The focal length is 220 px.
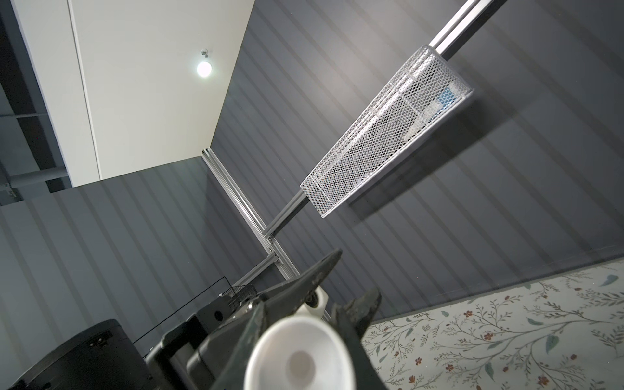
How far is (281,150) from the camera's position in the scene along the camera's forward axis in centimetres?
77.2

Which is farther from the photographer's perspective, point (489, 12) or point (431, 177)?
point (431, 177)

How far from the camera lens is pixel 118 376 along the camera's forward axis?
0.139 meters

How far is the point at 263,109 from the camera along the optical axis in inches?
29.88

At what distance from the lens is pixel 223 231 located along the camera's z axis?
35.45 inches

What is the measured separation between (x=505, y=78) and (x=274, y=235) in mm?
837

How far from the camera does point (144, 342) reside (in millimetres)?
606

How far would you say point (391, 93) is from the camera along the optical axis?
390 mm

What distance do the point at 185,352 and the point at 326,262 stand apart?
78mm

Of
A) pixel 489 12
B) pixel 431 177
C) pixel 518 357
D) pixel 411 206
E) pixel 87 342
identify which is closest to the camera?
pixel 87 342

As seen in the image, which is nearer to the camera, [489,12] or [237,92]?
[489,12]

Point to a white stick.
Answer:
(299,357)

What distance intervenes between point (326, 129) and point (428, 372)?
0.571 m

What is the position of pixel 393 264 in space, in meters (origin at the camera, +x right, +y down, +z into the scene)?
(0.277, 0.208, 0.652)

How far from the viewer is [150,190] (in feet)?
2.731

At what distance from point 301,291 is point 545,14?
21.32 inches

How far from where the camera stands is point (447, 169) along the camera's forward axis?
48.8 cm

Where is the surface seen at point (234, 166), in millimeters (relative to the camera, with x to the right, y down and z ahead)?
(-297, -98, 982)
